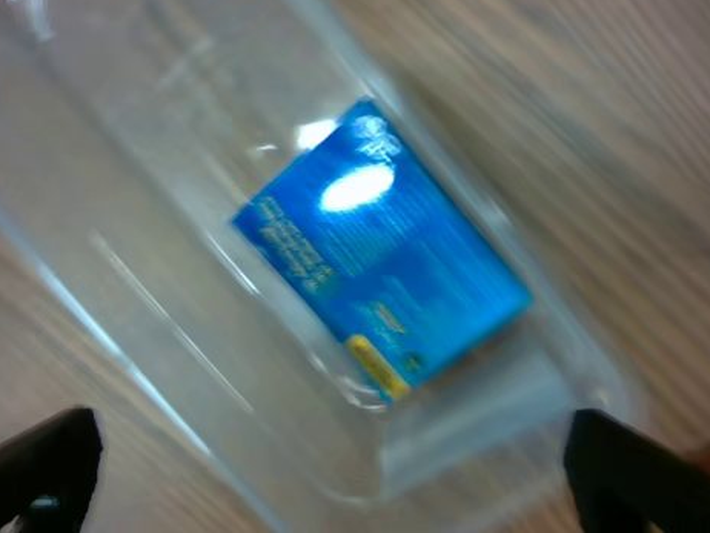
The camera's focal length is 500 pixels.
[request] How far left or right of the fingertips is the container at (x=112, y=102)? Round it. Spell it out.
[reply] Left eleven centimetres
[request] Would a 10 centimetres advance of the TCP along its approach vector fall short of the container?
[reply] Yes
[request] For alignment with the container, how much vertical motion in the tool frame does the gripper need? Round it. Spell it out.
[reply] Up four centimetres
